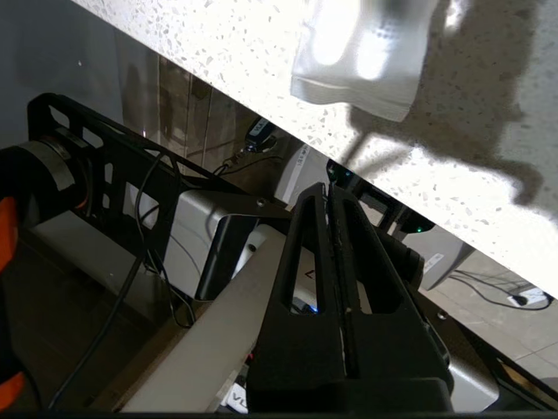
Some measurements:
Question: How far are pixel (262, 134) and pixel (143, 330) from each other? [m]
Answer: ~1.273 metres.

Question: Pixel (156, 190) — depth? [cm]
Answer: ~42.6 centimetres.

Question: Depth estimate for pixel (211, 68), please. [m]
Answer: ~0.230 metres.

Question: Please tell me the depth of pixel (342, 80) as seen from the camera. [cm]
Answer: ~12.0 centimetres.

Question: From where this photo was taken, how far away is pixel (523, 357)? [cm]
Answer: ~135.3 centimetres.

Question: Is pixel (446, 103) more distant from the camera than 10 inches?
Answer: Nope.

